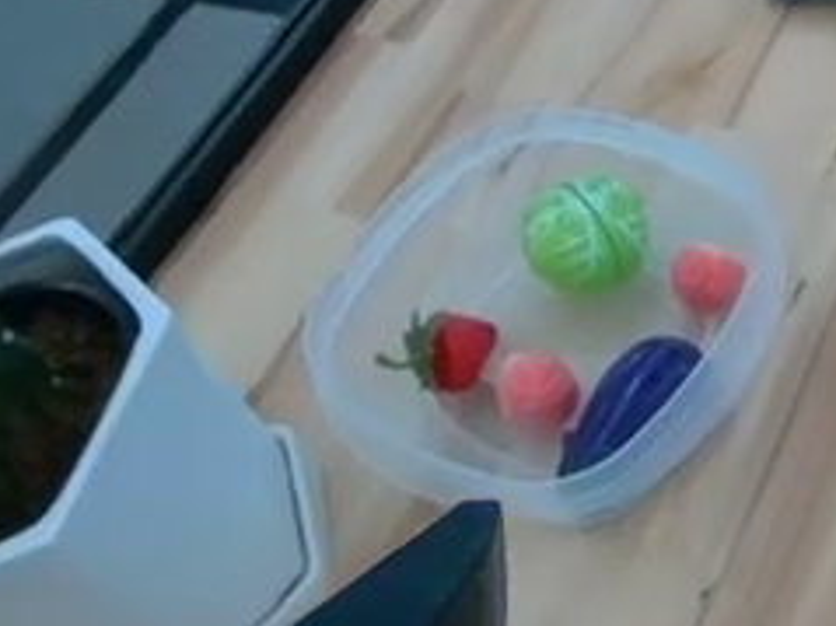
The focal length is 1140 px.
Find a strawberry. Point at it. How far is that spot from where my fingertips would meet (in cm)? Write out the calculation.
Where the fingertips would meet: at (690, 546), depth ~ 11.0 cm
Strawberry: at (452, 337), depth ~ 44.9 cm
Forward = object depth - fingertip depth = 44.9 - 11.0 = 33.9 cm
Right of the fingertips ~ -6.2 cm
Down from the fingertips ~ -2.3 cm
Straight-line distance = sqrt(forward**2 + right**2 + down**2) = sqrt(33.9**2 + (-6.2)**2 + (-2.3)**2) = 34.5 cm
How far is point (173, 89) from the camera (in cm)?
215.4
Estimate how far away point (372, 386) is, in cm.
47.3
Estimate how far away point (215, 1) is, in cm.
229.3
